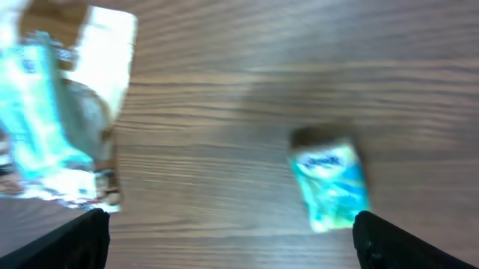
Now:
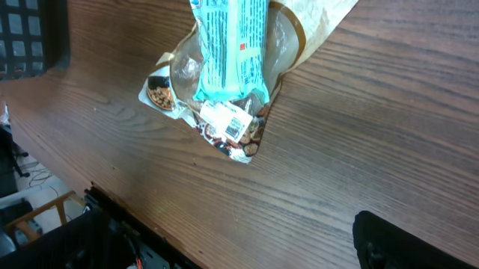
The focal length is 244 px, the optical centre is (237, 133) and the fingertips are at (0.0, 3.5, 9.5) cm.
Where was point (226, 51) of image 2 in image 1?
[33, 132]
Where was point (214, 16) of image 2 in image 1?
[10, 108]
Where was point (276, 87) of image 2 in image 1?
[104, 142]
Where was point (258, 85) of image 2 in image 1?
[71, 151]
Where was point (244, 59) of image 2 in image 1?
[49, 135]
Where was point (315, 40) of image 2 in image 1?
[113, 97]
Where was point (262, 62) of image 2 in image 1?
[66, 133]
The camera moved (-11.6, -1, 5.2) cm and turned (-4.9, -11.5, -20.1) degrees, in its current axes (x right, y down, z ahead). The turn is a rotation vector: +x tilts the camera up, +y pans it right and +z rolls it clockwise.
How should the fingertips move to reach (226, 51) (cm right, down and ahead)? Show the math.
Match in image 1: (33, 132)
Lens distortion: small
With the camera's turn undone = (33, 132) rotated by (4.9, 11.5, 20.1) degrees = (116, 58)
Parallax in x = 116 − 226 = -110 px
Pixels from centre = 116 − 237 = -121 px
Depth = (focal length × move right − pixels from centre × move ahead) / parallax = (244 × (-11.6) − (-121) × 5.2) / (-110) = (-2830.4 − (-629.2)) / (-110) = -2201.2 / (-110) = 20.0 cm
Right of the camera = (x − centre x) × depth / focal length = (226 − 237) × 20.0 / 244 = -0.9 cm
Down from the camera = (y − centre y) × depth / focal length = (51 − 133) × 20.0 / 244 = -6.7 cm
From the fingertips = (right, down, depth) − fingertips = (-0.9, -6.7, 20.0) − (0.0, 3.5, 9.5) = (-0.9, -10.2, 10.5) cm
Would the fingertips close on that exact spot? no
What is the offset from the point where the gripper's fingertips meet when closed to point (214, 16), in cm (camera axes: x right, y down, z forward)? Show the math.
Match in image 1: (10, 108)
Lens distortion: small
With the camera's turn undone = (10, 108) rotated by (4.9, 11.5, 20.1) degrees = (105, 32)
Parallax in x = 105 − 214 = -109 px
Pixels from centre = 105 − 237 = -132 px
Depth = (focal length × move right − pixels from centre × move ahead) / parallax = (244 × (-11.6) − (-132) × 5.2) / (-109) = (-2830.4 − (-686.4)) / (-109) = -2144 / (-109) = 19.7 cm
Right of the camera = (x − centre x) × depth / focal length = (214 − 237) × 19.7 / 244 = -1.9 cm
Down from the camera = (y − centre y) × depth / focal length = (16 − 133) × 19.7 / 244 = -9.4 cm
From the fingertips = (right, down, depth) − fingertips = (-1.9, -9.4, 19.7) − (0.0, 3.5, 9.5) = (-1.9, -12.9, 10.2) cm
Would the fingertips close on that exact spot? no
